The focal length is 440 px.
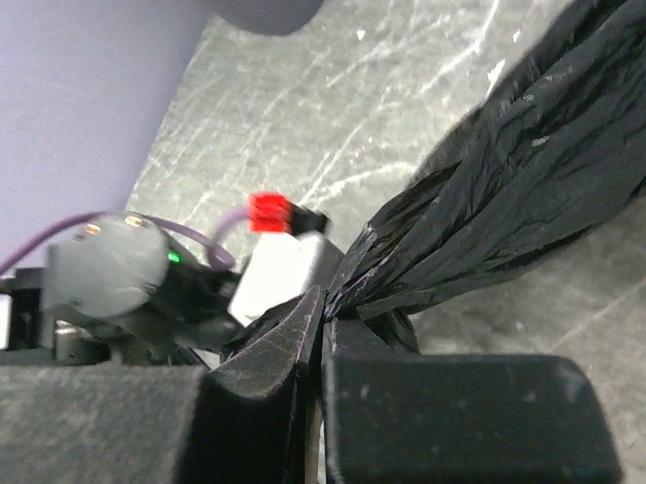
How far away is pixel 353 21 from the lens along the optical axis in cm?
51.1

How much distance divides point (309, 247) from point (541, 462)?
6.98 inches

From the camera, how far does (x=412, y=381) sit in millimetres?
32

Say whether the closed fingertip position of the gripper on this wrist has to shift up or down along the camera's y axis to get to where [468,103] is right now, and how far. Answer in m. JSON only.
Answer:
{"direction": "up", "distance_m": 0.148}

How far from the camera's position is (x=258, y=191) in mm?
549

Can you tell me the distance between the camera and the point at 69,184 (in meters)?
0.681

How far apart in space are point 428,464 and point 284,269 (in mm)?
178

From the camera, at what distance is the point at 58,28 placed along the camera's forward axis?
592mm

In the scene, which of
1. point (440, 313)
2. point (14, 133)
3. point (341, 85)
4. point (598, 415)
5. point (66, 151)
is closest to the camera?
point (598, 415)

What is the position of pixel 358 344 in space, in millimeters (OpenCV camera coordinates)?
(7, 21, 90)

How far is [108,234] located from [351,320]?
6.58 inches

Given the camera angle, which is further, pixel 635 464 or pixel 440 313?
pixel 440 313

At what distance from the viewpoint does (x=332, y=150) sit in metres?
0.490

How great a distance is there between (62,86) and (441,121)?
0.529 metres

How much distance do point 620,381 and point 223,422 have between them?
1.111 ft

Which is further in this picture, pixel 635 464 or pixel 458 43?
pixel 458 43

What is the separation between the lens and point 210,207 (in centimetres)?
60.1

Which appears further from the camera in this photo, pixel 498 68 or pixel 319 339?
pixel 498 68

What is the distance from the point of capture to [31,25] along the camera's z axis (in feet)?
1.881

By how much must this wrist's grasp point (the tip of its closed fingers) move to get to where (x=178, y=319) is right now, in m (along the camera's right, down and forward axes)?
(-0.082, 0.025, 0.096)

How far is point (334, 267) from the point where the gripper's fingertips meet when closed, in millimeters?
63

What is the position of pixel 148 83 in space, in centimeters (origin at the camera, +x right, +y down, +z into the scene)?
(-27.2, -24.9, 69.6)

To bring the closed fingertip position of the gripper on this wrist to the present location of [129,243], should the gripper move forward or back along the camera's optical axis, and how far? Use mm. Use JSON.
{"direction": "forward", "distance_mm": 75}

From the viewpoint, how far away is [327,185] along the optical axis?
484mm

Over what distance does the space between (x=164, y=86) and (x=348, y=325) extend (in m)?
0.715

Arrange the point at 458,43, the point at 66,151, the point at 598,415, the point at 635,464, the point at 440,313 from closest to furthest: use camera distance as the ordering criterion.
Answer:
the point at 598,415 < the point at 635,464 < the point at 440,313 < the point at 458,43 < the point at 66,151

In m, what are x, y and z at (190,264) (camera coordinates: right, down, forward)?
(-0.074, 0.013, 0.249)
